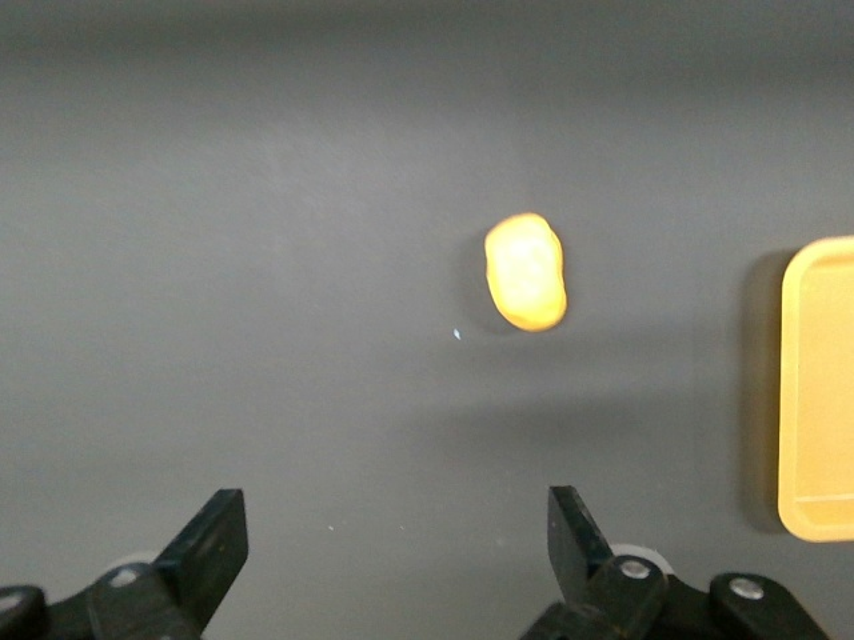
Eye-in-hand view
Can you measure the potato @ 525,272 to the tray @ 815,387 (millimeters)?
286
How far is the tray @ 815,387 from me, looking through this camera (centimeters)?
45.0
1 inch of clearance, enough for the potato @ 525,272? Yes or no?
No.
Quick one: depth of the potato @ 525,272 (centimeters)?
40.1
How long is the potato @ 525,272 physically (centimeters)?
9.4
